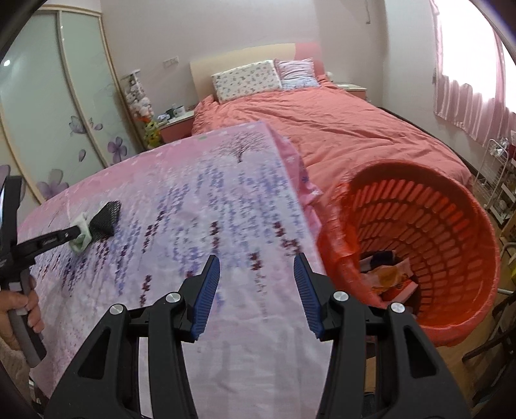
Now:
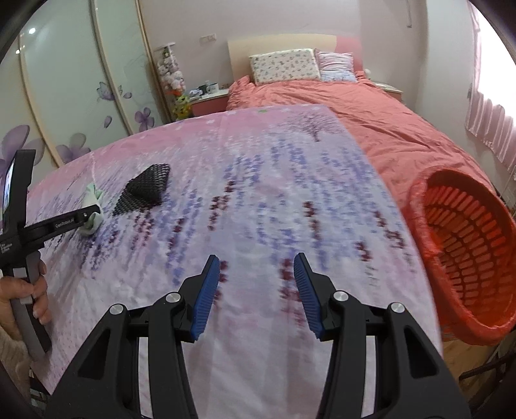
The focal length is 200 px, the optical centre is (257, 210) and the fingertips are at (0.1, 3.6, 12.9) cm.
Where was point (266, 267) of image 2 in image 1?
[176, 278]
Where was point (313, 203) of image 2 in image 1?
[218, 223]
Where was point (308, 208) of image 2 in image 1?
[213, 227]
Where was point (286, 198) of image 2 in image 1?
[198, 221]
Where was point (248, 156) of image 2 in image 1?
[178, 186]
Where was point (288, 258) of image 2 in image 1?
[191, 270]
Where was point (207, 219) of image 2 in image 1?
[142, 244]
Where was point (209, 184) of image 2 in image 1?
[147, 215]
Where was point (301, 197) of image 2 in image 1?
[210, 218]
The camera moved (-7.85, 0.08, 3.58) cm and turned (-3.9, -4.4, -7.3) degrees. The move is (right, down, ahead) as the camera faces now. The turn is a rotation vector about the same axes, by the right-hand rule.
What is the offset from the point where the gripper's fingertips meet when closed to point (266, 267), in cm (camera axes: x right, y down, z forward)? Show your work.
Match in image 1: (176, 278)
Lens distortion: too large to triangulate
Estimated depth ≈ 14.5 cm
Right of the camera ≈ 0.7 cm
Down from the camera ≈ 4.3 cm
From the fingertips = (right, down, depth) − fingertips = (0.7, 4.3, 14.5) − (0.1, 3.6, 12.9) = (0.6, 0.7, 1.6) cm
Between the fingers? maybe
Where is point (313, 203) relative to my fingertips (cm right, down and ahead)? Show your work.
Match in image 1: (218, 223)
Lens distortion: small
Without the rotation = (218, 223) rotated by (3.9, 4.4, 7.3) degrees = (233, 205)
Disparity in x = 233 − 313 = -80 px
Pixels from centre = 233 − 257 = -24 px
Depth = (focal length × move right − pixels from centre × move ahead) / disparity = (200 × (-7.85) − (-24) × 3.58) / (-80) = (-1570 − (-85.92)) / (-80) = -1484.08 / (-80) = 18.6 cm
Right of the camera = (x − centre x) × depth / focal length = (313 − 257) × 18.6 / 200 = 5.2 cm
Down from the camera = (y − centre y) × depth / focal length = (203 − 210) × 18.6 / 200 = -0.7 cm
From the fingertips = (right, down, depth) − fingertips = (5.2, -0.7, 18.6) − (0.1, 3.6, 12.9) = (5.1, -4.3, 5.7) cm
Between the fingers? no
